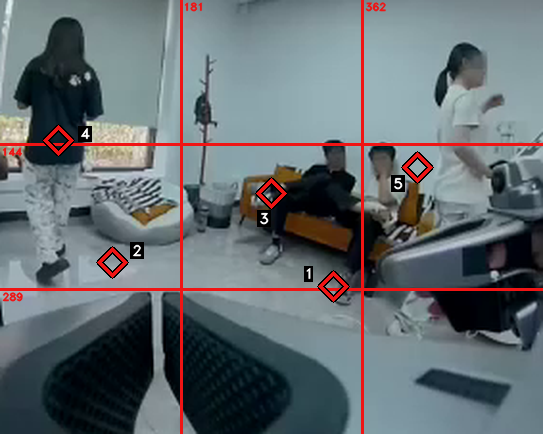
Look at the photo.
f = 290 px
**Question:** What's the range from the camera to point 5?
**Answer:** 9.1 feet, roughly.

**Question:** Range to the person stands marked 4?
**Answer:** Somewhere near 3.9 feet.

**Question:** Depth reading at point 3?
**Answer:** Estimated at 8.0 feet.

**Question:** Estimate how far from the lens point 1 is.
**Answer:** Around 7.2 feet.

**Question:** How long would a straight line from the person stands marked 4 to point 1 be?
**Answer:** I get 6.7 feet.

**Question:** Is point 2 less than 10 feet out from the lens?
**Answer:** Yes

